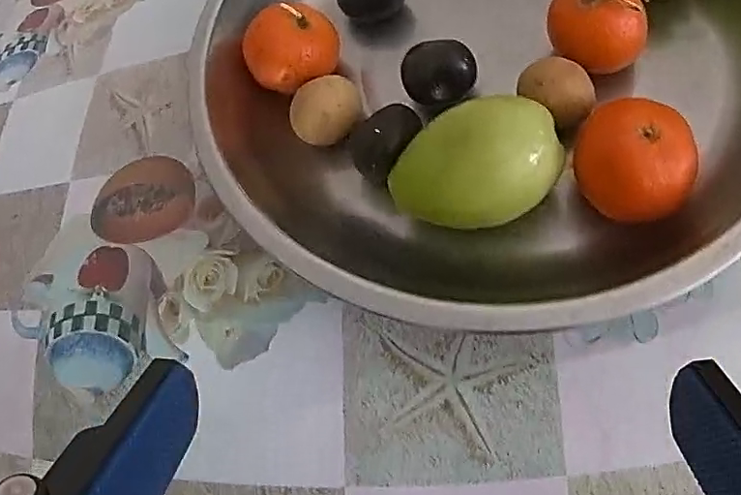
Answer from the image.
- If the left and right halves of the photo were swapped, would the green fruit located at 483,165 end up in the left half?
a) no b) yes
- b
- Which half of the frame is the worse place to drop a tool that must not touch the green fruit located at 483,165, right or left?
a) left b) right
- b
